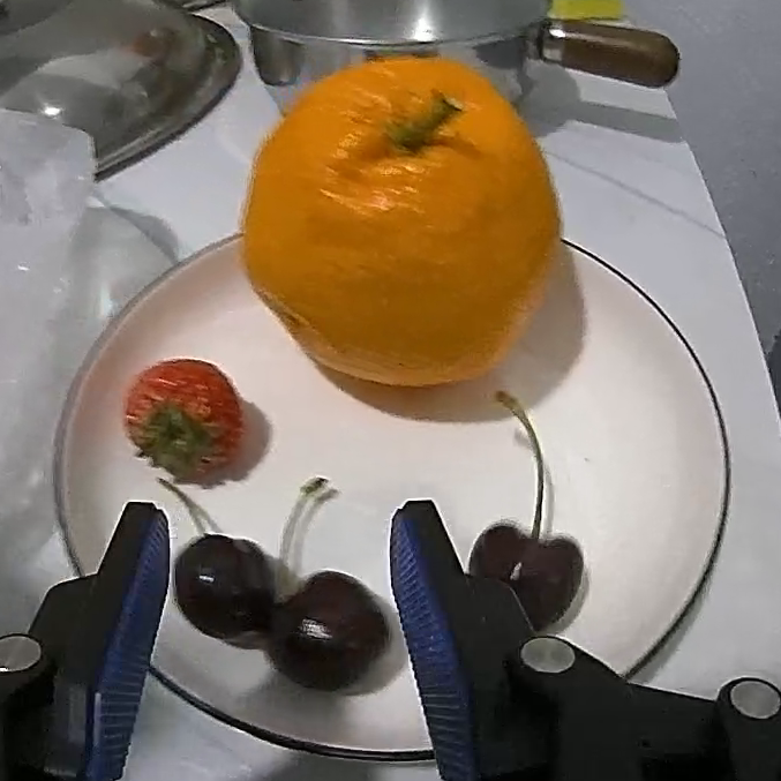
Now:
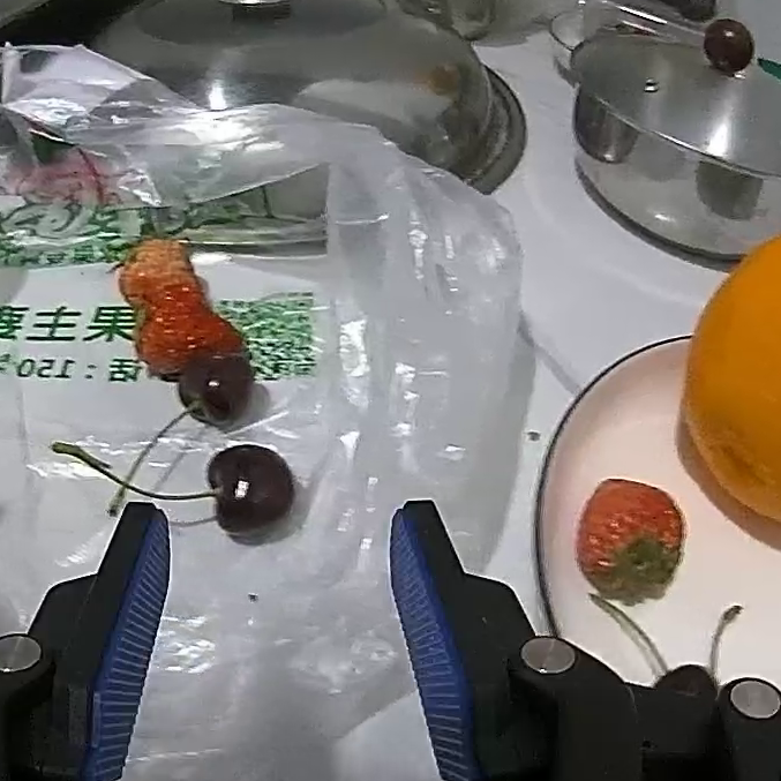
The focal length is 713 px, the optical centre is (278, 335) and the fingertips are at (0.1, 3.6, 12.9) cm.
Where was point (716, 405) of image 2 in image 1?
[258, 266]
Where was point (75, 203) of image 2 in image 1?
out of view
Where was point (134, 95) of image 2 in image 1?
out of view
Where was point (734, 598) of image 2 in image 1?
[322, 471]
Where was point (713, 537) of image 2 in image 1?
[319, 412]
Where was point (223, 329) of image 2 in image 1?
out of view
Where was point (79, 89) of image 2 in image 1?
out of view
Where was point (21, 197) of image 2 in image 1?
out of view
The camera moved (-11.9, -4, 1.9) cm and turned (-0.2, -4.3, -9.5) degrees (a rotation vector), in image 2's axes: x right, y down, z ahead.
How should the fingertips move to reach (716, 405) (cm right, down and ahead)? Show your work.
In image 1: (258, 266)
Lens distortion: too large to triangulate
Depth ≈ 18.2 cm
Right of the camera ≈ 13.0 cm
Down from the camera ≈ 2.1 cm
Offset = (right, down, depth) − fingertips = (13.0, 2.1, 18.2) − (0.1, 3.6, 12.9) = (12.9, -1.5, 5.3) cm
Is that point where the fingertips would close? no
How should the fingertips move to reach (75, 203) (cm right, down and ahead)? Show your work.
In image 1: out of view, so can't triangulate
Depth ≈ 32.6 cm
Right of the camera ≈ -9.6 cm
Down from the camera ≈ -6.3 cm
Offset = (right, down, depth) − fingertips = (-9.6, -6.3, 32.6) − (0.1, 3.6, 12.9) = (-9.7, -9.9, 19.7) cm
Is that point where the fingertips would close? no
